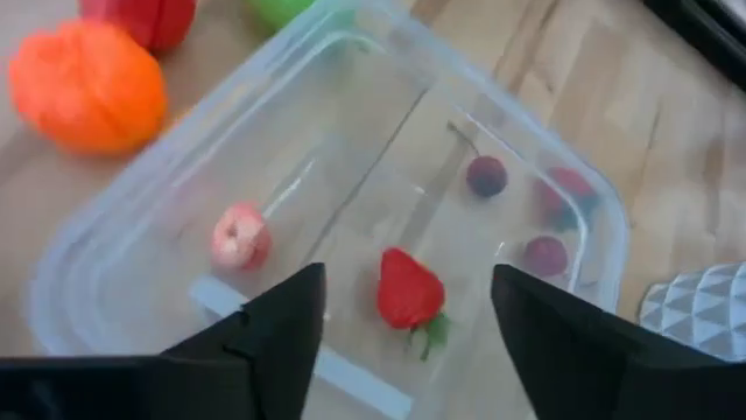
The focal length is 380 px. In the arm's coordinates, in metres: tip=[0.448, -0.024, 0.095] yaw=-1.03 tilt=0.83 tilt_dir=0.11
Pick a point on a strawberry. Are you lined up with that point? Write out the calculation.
Strawberry: pixel (409, 289)
Spot straight below the gripper: (326, 314)
Gap right in the picture: about 0.028 m
Gap up in the picture: about 0.009 m
Picture right, in the arm's axes = (cos(yaw), sin(yaw)) = (cos(-1.03), sin(-1.03)) = (0.515, -0.857)
Picture up, in the arm's axes = (-sin(yaw), cos(yaw)) = (0.857, 0.515)
Move = gap right * picture right + gap up * picture up = 0.028 * (0.515, -0.857) + 0.009 * (0.857, 0.515) = (0.022, -0.019) m
Goal = tip + move = (0.448, -0.024) + (0.022, -0.019) = (0.470, -0.043) m
Distance to move = sqrt(0.022^2 + (-0.019)^2) = 0.029 m
Lined up (within 0.02 m)? 0.029 >= 0.02, so no
